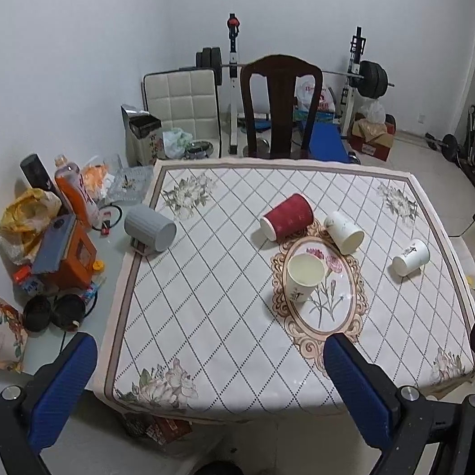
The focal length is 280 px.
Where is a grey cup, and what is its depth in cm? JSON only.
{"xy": [150, 233], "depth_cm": 59.3}
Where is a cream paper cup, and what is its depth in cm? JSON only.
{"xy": [305, 277], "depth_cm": 47.9}
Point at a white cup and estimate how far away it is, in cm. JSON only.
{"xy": [344, 232], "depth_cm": 56.3}
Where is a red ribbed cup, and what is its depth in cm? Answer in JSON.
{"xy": [287, 221], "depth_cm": 59.5}
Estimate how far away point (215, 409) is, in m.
0.435
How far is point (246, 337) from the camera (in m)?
0.506
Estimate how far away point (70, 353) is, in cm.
9.0
